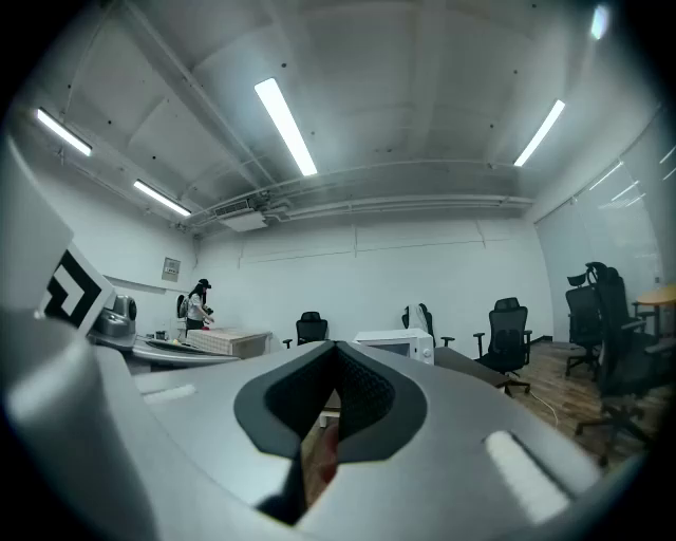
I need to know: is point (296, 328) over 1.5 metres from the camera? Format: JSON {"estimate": true}
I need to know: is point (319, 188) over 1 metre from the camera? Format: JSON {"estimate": true}
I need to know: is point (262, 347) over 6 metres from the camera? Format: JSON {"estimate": false}
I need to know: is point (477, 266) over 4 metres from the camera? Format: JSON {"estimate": false}
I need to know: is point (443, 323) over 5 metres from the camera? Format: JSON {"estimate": false}
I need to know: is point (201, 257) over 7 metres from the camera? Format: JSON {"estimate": false}
